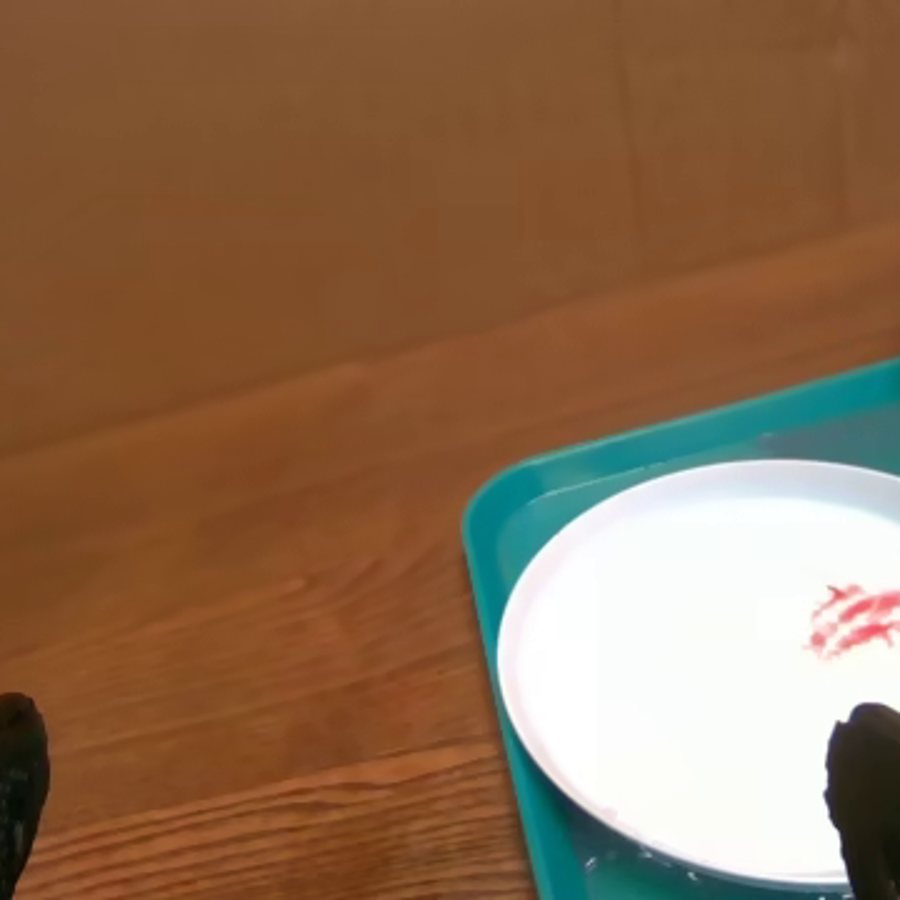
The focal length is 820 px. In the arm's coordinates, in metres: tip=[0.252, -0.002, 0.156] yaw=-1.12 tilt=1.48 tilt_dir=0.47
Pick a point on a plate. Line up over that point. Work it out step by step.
Plate: at (768, 591)
Spot straight below the gripper: below the picture
Gap right in the picture ≈ 0.091 m
Gap up in the picture ≈ 0.175 m
Picture right, in the arm's axes = (cos(yaw), sin(yaw)) = (cos(-1.12), sin(-1.12)) = (0.436, -0.900)
Picture up, in the arm's axes = (-sin(yaw), cos(yaw)) = (0.900, 0.436)
Move = gap right × picture right + gap up × picture up = 0.091 × (0.436, -0.900) + 0.175 × (0.900, 0.436) = (0.197, -0.006) m
New position = tip + move = (0.252, -0.002) + (0.197, -0.006) = (0.449, -0.008) m
Length of the move = √(0.197² + (-0.006)²) = 0.197 m
Lined up to begin with (within 0.02 m)? 0.197 ≥ 0.02, so no
